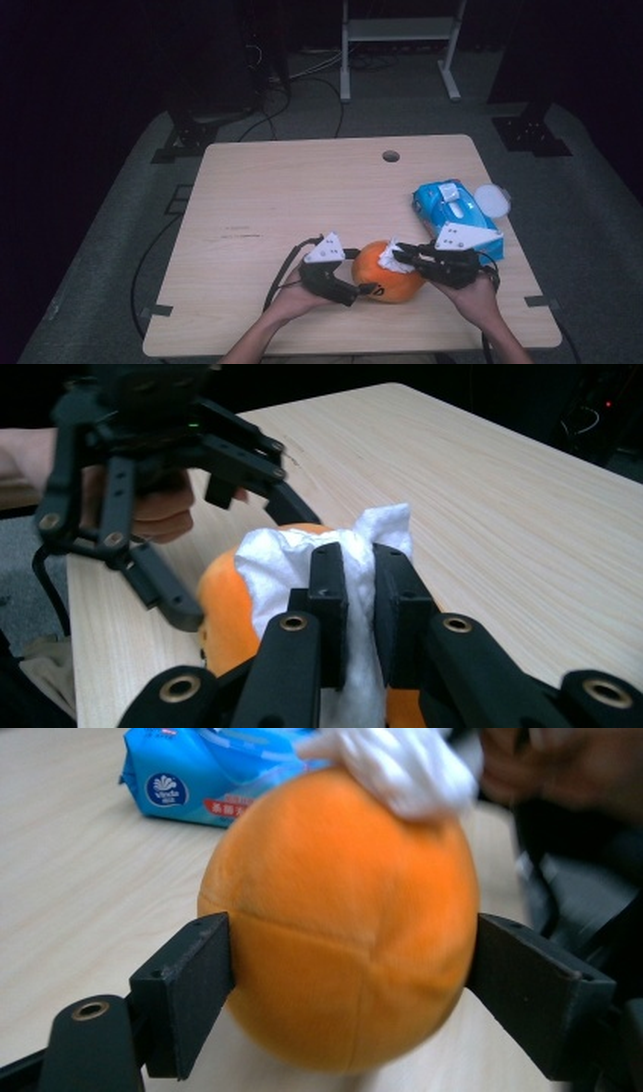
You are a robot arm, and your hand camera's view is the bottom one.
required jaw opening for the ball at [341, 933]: 7.9 centimetres
